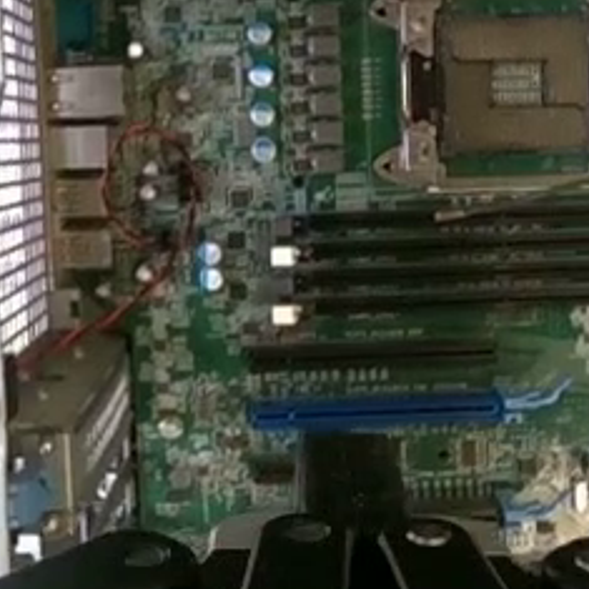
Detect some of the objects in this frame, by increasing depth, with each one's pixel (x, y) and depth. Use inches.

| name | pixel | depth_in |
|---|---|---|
| black RAM slot | [302, 354] | 14.1 |
| blue expansion slot | [344, 412] | 14.1 |

